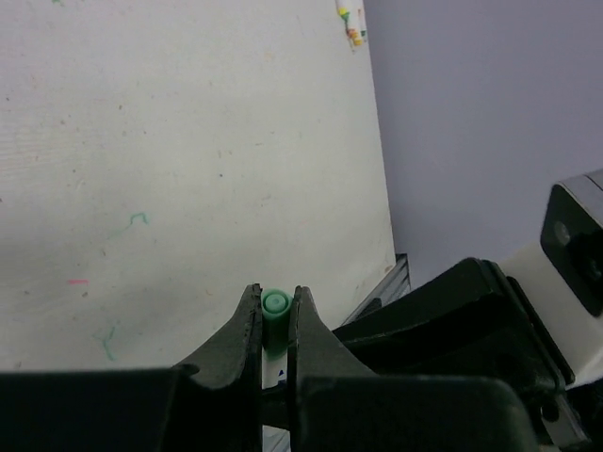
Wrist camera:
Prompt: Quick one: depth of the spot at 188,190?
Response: Its depth is about 31.6 centimetres.

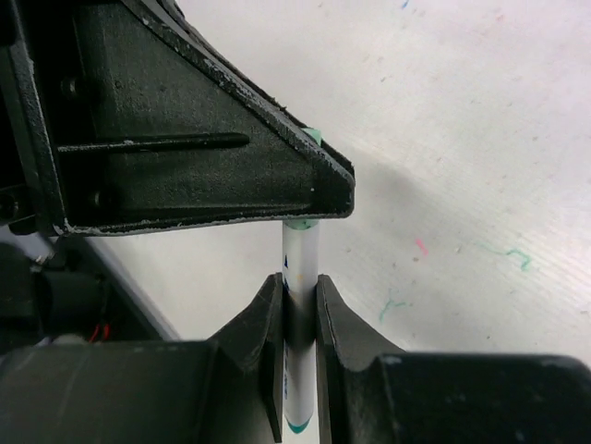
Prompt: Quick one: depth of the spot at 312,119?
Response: Its depth is about 31.2 centimetres.

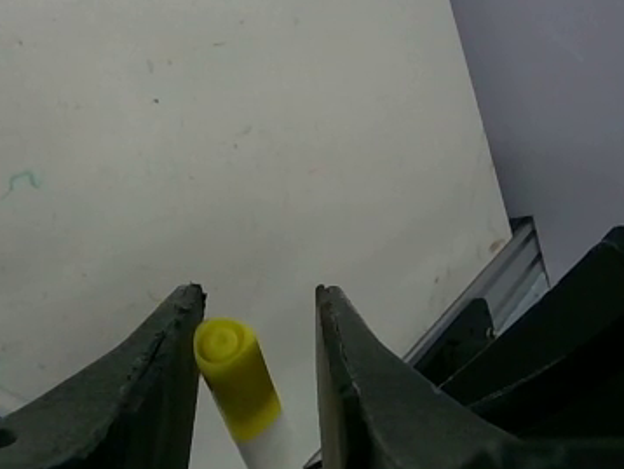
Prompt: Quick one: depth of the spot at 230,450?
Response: Its depth is about 39.9 centimetres.

